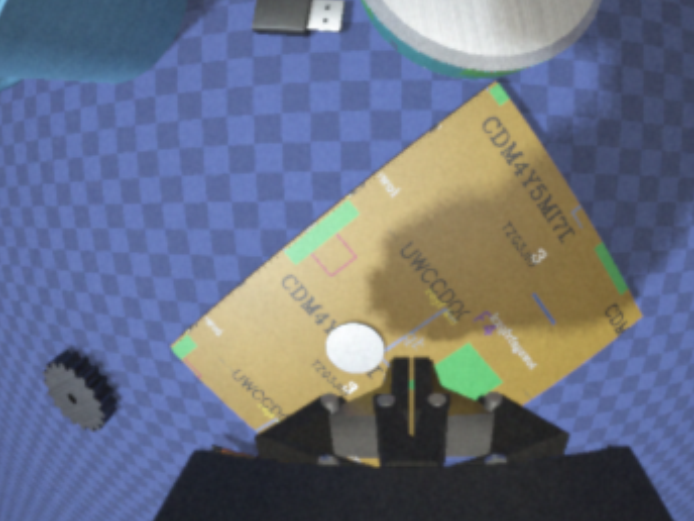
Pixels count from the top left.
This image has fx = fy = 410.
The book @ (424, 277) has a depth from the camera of 15 cm.
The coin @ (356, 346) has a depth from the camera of 16 cm.
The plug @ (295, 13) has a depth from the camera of 13 cm.
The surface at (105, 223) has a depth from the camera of 17 cm.
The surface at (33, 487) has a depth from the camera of 28 cm.
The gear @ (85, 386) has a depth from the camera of 19 cm.
